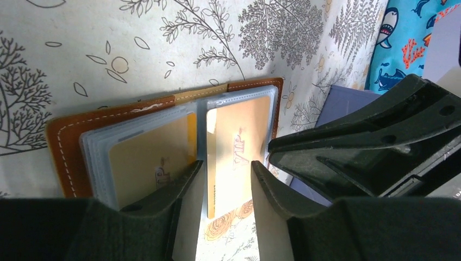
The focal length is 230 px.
The distance between the lens and the card holder at (65, 147) is 0.093 m.
The approach-axis offset between the TCP and the gold card at (234, 144) is 0.014 m.
The lateral move that lines the hand up with the card holder at (65, 147) is 0.064 m left.
Laterally, the gold card at (234, 144) lies away from the gripper tips by 0.004 m right.
